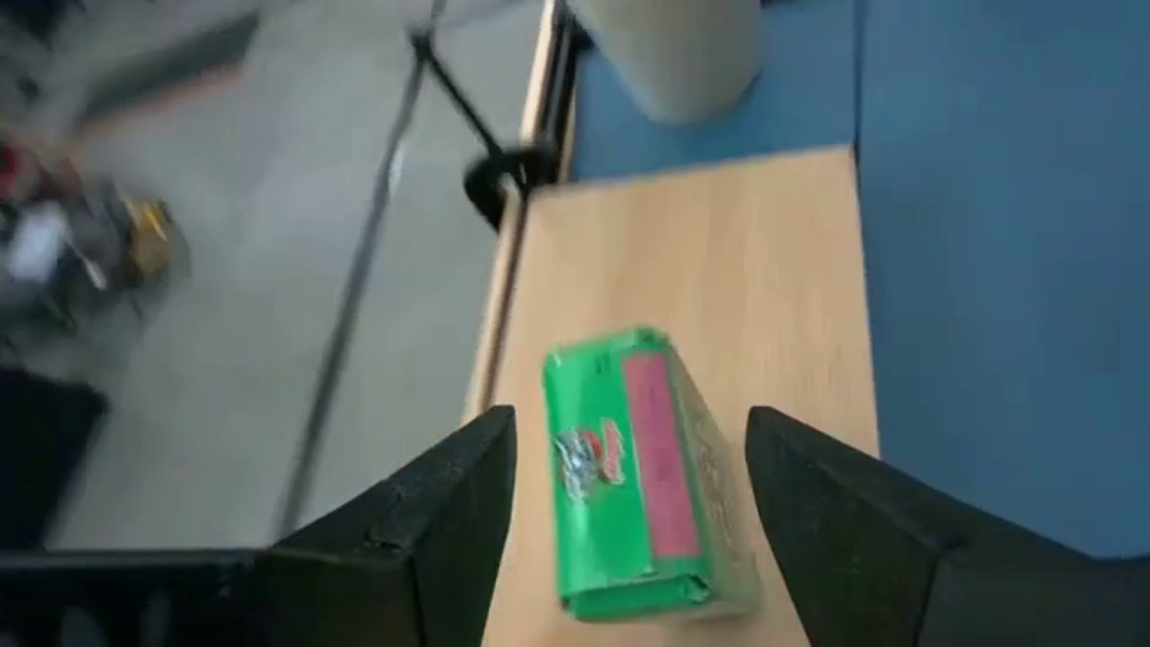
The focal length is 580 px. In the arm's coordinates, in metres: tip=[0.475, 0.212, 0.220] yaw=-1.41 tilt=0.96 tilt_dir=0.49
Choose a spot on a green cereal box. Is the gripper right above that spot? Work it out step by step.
Green cereal box: at (653, 559)
Going straight down, the gripper lands at: (706, 497)
Gap right in the picture ≈ -0.014 m
Gap up in the picture ≈ -0.015 m
Picture right, in the arm's axes = (cos(yaw), sin(yaw)) = (cos(-1.41), sin(-1.41)) = (0.160, -0.987)
Picture up, in the arm's axes = (-sin(yaw), cos(yaw)) = (0.987, 0.160)
Move = gap right * picture right + gap up * picture up = -0.014 * (0.160, -0.987) + (-0.015) * (0.987, 0.160) = (-0.017, 0.011) m
New position = tip + move = (0.475, 0.212) + (-0.017, 0.011) = (0.458, 0.223) m
Length of the move = sqrt((-0.017)^2 + 0.011^2) = 0.02025 m
Lined up (within 0.02 m)? 0.02025 >= 0.02, so no
